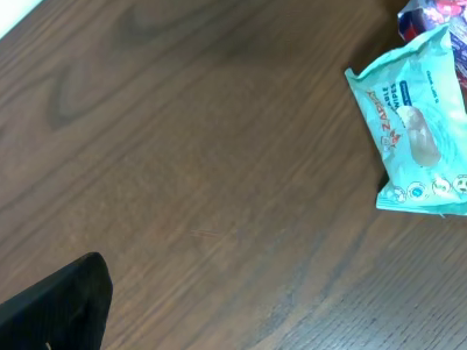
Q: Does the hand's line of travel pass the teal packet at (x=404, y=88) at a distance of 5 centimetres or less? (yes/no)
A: No.
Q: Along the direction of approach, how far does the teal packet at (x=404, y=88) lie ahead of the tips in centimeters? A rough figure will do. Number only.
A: 17
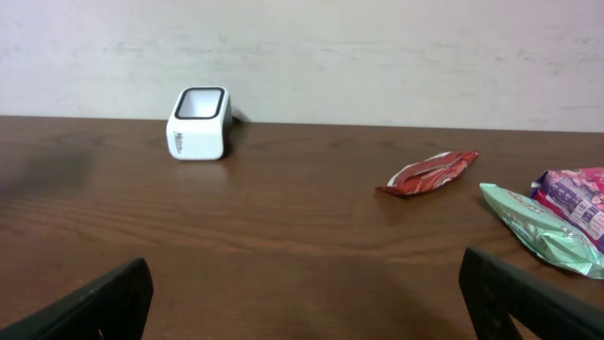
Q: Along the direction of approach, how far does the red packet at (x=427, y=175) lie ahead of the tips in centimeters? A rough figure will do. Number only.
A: 29
